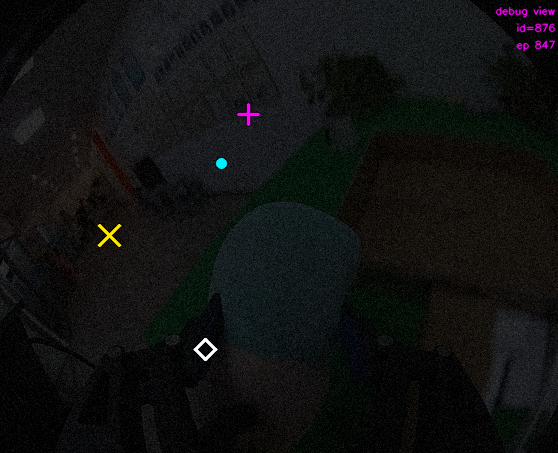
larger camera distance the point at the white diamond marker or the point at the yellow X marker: The point at the yellow X marker
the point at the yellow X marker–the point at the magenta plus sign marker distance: 4851 mm
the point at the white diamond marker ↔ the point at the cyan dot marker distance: 2339 mm
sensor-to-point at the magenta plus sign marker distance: 1477 mm
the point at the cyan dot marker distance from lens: 2149 mm
